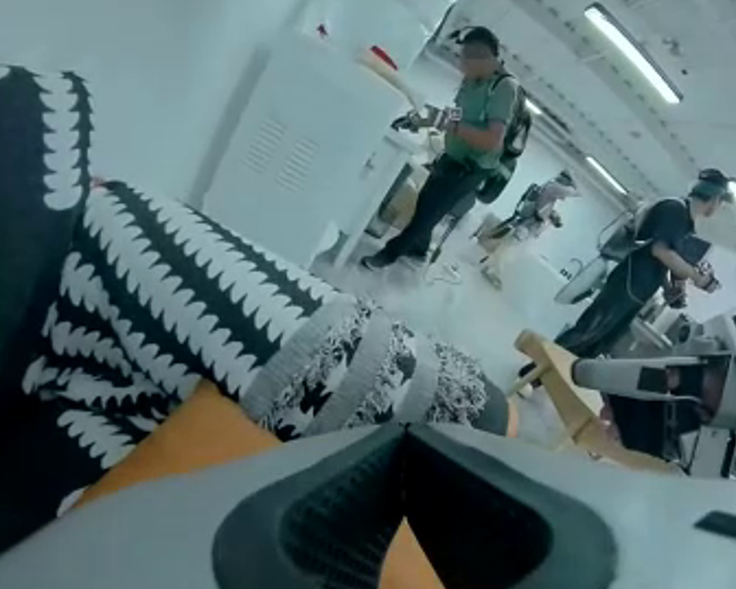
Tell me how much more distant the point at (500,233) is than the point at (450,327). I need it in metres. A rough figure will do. 1.4
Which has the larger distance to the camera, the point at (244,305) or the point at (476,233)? point at (476,233)
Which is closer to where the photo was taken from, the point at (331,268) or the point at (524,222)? point at (331,268)
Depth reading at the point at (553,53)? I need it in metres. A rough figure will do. 2.8
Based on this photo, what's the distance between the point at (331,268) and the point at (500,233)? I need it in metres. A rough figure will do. 2.5
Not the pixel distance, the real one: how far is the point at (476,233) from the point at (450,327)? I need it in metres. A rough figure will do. 2.0
